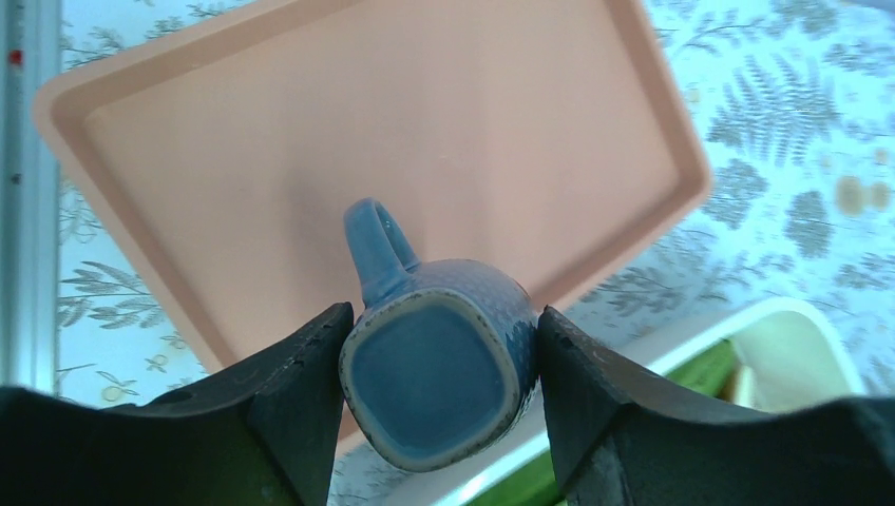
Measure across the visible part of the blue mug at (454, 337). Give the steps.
Real span ≈ 5.1 cm
Opposite edges: (349, 334), (534, 341)
Span in pixels = √((534 − 349)² + (341 − 334)²) = 185 px
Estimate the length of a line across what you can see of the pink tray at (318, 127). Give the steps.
Real span ≈ 34.9 cm
Opposite edges: (95, 211), (683, 106)
Span in pixels = √((683 − 95)² + (211 − 106)²) = 597 px
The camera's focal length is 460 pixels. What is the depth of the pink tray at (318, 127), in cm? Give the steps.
Distance from the camera = focal length × real span ÷ span in pixels = 460 × 34.9 ÷ 597 = 26.9 cm
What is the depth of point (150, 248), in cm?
22.4
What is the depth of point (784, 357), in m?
0.32
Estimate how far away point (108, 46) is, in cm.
24.1
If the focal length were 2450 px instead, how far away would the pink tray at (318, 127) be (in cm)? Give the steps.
Distance from the camera = focal length × real span ÷ span in pixels = 2450 × 34.9 ÷ 597 = 143.2 cm
